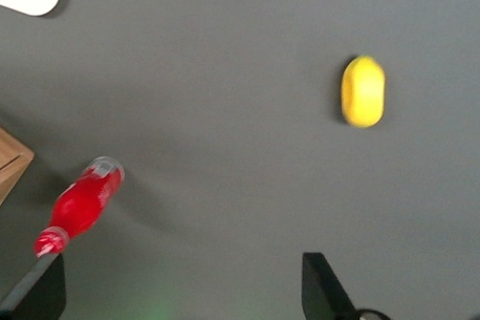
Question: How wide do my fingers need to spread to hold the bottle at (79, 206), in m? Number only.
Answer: 0.051

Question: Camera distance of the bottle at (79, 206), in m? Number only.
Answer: 0.458

